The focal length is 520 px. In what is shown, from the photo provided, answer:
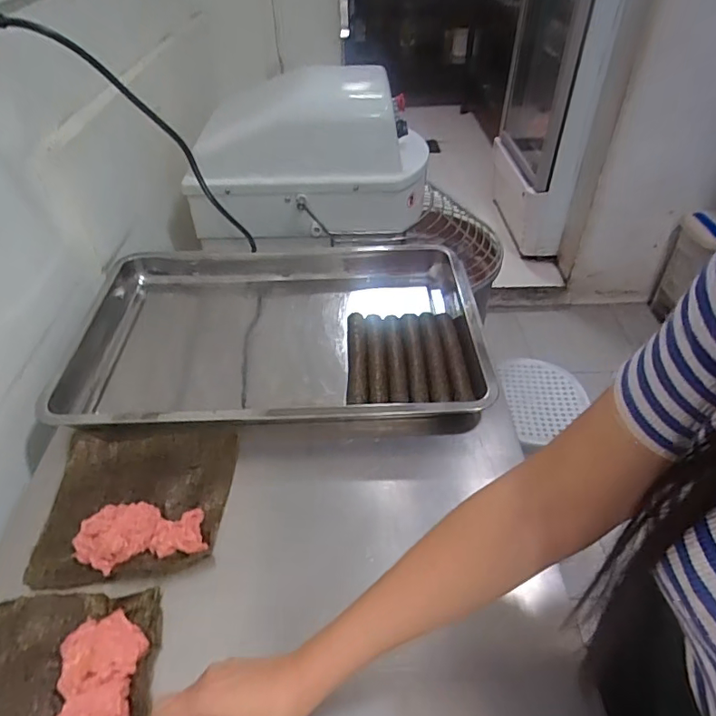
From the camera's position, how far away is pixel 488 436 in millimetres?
667

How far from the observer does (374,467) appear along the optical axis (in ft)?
2.135

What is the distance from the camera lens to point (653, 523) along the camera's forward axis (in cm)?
25.6

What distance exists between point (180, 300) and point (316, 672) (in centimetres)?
69.0

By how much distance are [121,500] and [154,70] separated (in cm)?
96.4

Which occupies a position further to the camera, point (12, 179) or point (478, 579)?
point (12, 179)

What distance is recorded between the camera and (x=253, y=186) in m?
1.060

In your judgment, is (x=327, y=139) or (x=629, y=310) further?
(x=629, y=310)

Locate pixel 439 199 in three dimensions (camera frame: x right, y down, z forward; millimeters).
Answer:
(213, -416, 1359)

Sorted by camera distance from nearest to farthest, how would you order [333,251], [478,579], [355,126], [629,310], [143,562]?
[478,579] → [143,562] → [333,251] → [355,126] → [629,310]

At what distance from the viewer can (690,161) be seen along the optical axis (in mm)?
1620

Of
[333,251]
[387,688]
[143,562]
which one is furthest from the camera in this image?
[333,251]

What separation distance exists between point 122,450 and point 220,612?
0.773ft

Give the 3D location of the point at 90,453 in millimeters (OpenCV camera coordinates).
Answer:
(-331, 118, 640)

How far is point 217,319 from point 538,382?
30.05 inches

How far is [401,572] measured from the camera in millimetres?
393

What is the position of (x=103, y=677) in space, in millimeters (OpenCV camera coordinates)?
(-225, 283, 458)

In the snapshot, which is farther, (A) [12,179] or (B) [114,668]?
(A) [12,179]

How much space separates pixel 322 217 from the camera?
1.098 metres

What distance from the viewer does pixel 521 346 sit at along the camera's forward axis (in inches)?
84.82

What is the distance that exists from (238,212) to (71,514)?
0.714 meters

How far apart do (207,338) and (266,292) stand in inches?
5.27

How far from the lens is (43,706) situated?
450 millimetres
